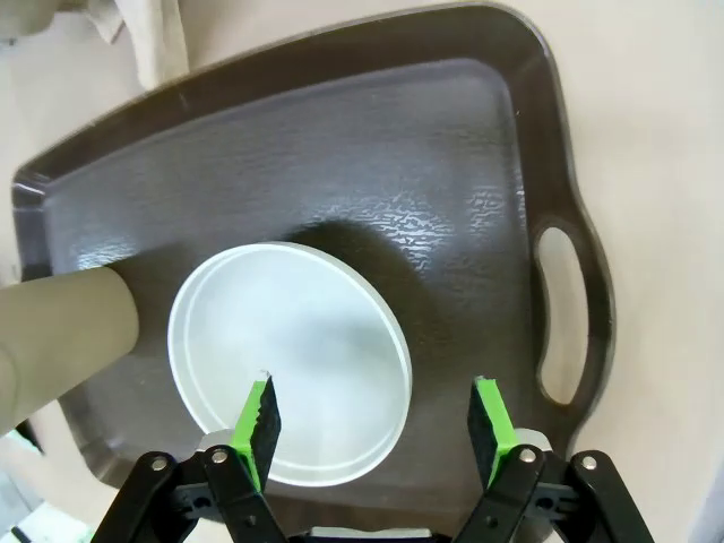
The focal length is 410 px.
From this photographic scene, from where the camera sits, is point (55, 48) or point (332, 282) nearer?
point (332, 282)

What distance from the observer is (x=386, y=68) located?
0.18 metres

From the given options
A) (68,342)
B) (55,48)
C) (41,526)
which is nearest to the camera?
(68,342)

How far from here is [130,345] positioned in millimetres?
277

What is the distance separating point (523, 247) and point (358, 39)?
125 millimetres

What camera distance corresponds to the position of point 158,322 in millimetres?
279

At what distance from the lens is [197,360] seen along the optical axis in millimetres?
217

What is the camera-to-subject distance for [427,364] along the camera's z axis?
21.3cm

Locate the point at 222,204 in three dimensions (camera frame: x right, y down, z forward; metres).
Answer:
(-0.078, -0.048, 0.235)

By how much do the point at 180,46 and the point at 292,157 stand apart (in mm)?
116

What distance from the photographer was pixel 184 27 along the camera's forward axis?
21.6cm

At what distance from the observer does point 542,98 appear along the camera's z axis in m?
0.15

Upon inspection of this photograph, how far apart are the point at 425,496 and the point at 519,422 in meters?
0.08

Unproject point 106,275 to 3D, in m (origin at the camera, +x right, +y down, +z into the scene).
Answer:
(-0.180, -0.006, 0.265)

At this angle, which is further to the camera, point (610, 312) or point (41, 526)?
point (41, 526)

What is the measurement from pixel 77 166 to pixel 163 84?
4.64 inches

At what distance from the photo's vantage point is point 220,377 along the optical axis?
0.22 m

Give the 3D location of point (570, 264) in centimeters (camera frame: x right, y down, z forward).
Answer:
(10.3, -0.9, 17.6)

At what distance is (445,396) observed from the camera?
21.4 cm

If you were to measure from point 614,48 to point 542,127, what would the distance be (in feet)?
0.20

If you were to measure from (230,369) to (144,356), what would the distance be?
120 millimetres

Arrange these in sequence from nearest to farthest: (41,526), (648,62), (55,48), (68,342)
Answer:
1. (648,62)
2. (68,342)
3. (55,48)
4. (41,526)

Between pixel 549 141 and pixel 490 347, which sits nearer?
pixel 549 141
